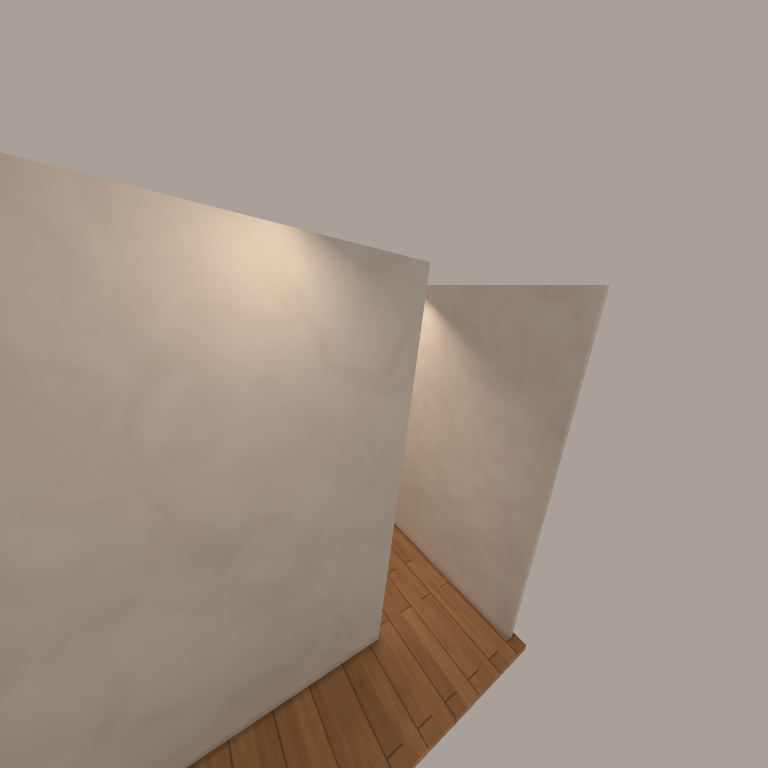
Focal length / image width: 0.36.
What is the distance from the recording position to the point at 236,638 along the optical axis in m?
1.558

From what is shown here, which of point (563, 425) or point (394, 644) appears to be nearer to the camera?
point (563, 425)

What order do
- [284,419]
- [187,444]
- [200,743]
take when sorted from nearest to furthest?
[187,444], [284,419], [200,743]

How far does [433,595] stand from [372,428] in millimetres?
2019

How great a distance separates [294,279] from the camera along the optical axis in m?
1.258

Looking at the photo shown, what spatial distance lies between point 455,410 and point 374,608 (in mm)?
1668

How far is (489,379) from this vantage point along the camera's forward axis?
2419mm

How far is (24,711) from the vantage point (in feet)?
3.622

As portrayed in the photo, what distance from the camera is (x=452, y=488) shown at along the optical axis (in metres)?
2.806

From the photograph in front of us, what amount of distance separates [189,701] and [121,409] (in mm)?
1571

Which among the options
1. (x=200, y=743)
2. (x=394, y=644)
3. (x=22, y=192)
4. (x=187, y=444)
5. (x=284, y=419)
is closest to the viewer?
(x=22, y=192)

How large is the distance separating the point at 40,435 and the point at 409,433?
8.958ft

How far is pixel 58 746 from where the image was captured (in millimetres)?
1201

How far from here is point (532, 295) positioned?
2.100 m

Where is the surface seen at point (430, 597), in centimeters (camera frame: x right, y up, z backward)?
(42.1, -193.4, -270.0)

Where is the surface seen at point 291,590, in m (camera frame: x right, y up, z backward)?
(-0.524, -1.169, -1.687)

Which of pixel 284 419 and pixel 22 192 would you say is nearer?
pixel 22 192

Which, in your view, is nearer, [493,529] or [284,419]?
[284,419]

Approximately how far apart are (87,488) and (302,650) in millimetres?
1626

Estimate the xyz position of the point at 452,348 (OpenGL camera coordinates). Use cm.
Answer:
(62.4, 32.3, -271.6)

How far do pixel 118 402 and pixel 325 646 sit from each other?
78.70 inches

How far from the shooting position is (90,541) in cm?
108.5

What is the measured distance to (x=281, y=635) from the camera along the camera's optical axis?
173.1cm
